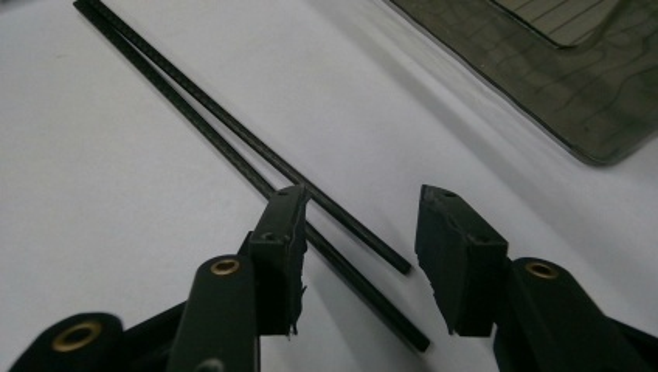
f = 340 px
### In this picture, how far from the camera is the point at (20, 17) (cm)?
18.7 centimeters

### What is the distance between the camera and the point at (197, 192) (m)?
0.131 meters

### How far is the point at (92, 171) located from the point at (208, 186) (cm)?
5.2 centimeters

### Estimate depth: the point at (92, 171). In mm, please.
138 millimeters

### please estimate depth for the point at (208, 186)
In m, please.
0.132 meters

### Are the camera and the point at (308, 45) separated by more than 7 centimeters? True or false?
true

